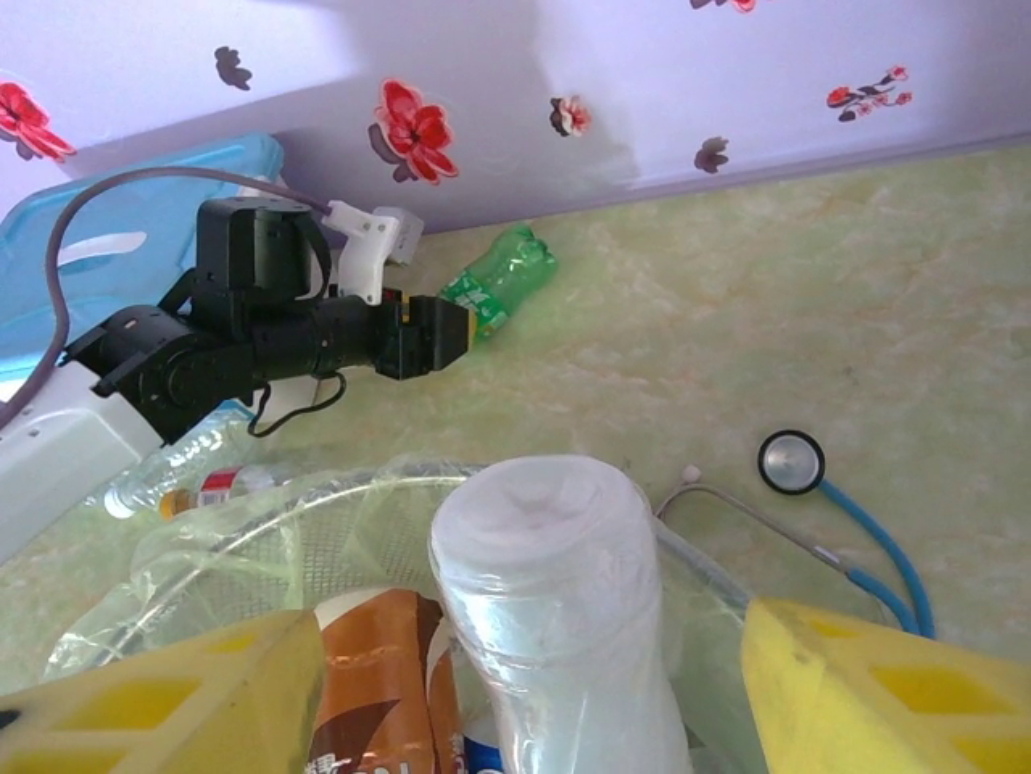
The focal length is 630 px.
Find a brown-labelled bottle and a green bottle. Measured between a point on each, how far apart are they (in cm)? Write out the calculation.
Brown-labelled bottle: pixel (379, 678), depth: about 22.2 cm
Green bottle: pixel (503, 278), depth: about 56.4 cm
Offset across the image: about 20.5 cm
Depth offset = 56.4 - 22.2 = 34.2 cm
Straight-line distance = sqrt(offset across the image^2 + depth offset^2) = sqrt(20.5^2 + 34.2^2) = 39.9 cm
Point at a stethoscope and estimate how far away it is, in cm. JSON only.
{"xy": [806, 484], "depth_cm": 43.3}
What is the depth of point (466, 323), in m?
0.53
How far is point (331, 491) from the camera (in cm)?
21.6
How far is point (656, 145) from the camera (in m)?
0.61
